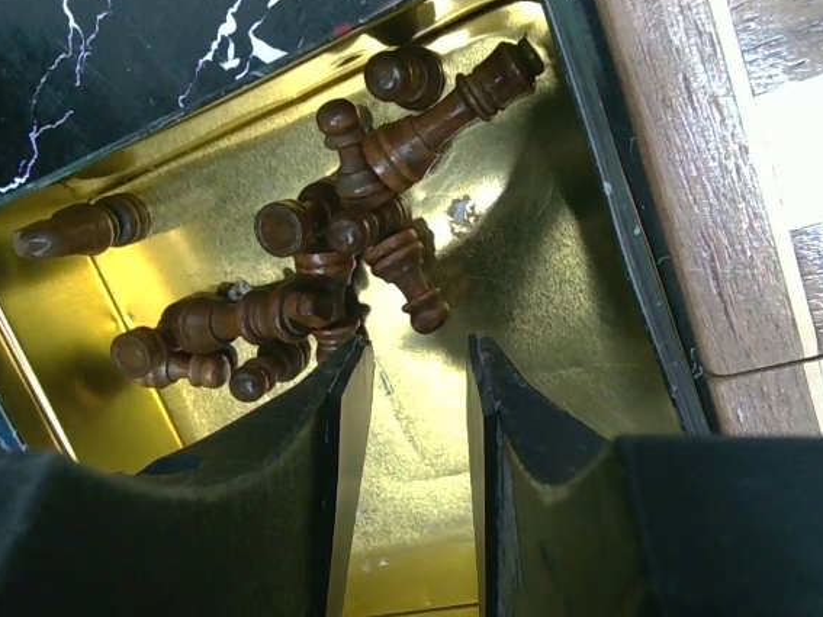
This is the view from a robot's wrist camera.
How far to the side of the end effector does the chessman at column 337, row 225 lie? (Unit: cm) Round it.
left by 2 cm
what's the forward distance to the chessman at column 337, row 225 from the fingertips along the gripper's axis
(Unit: cm) Round it.
3 cm
I'm aiming for the gold tray at column 508, row 199: left or right from here?
1: left
2: right
2
How much does the wrist need to advance for the fingertips to be even with the gold tray at column 508, row 199?
1: 7 cm
2: 4 cm
2
